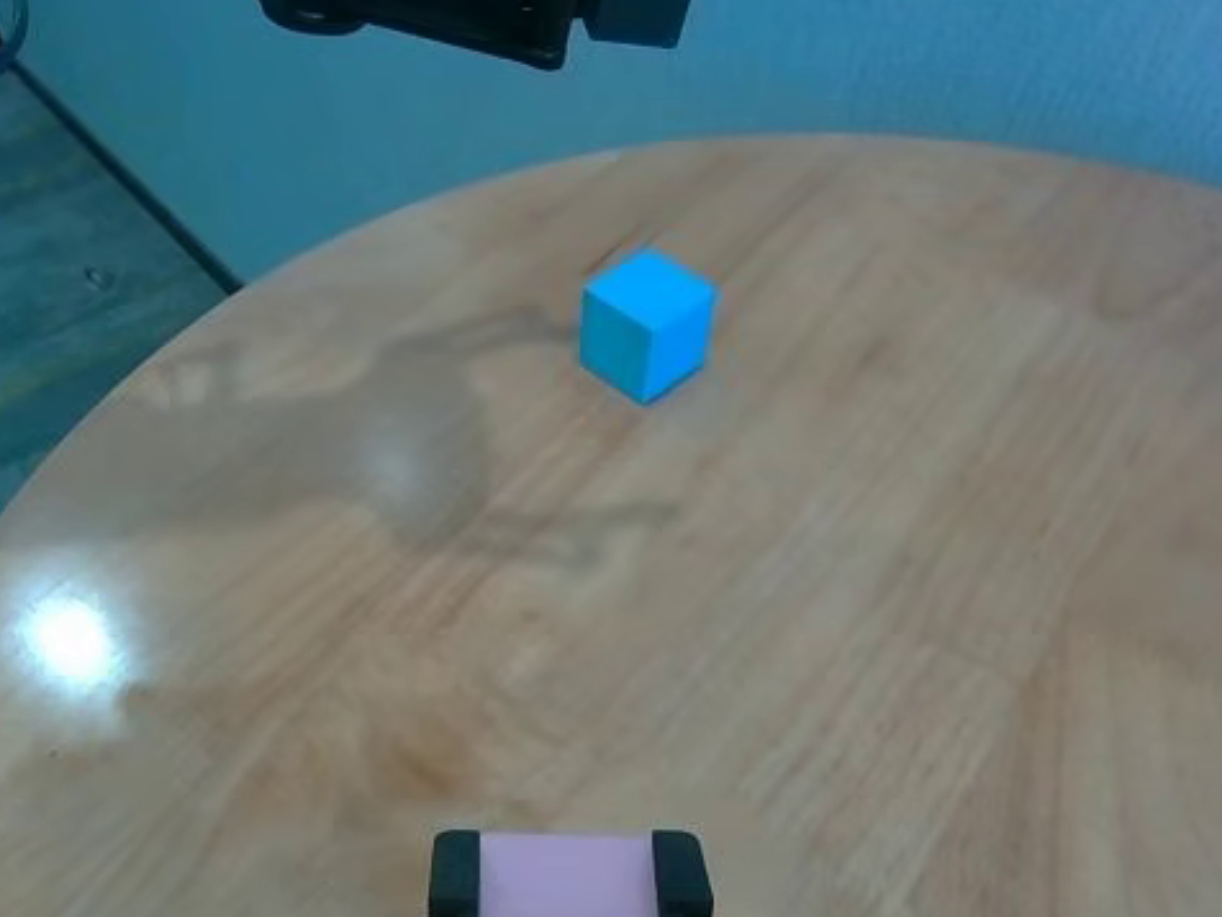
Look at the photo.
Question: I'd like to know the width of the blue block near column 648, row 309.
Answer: approximately 4.7 centimeters

